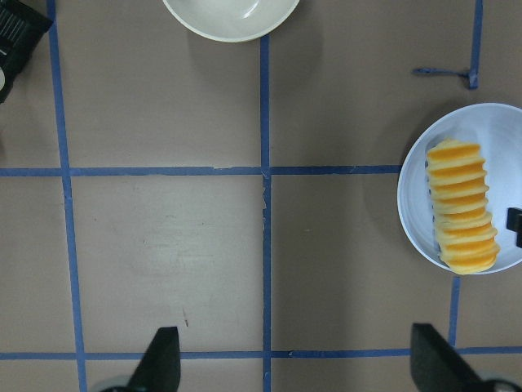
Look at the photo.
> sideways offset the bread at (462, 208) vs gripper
right 20.6 cm
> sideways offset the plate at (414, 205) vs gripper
right 16.9 cm
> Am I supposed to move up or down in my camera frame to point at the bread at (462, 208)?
up
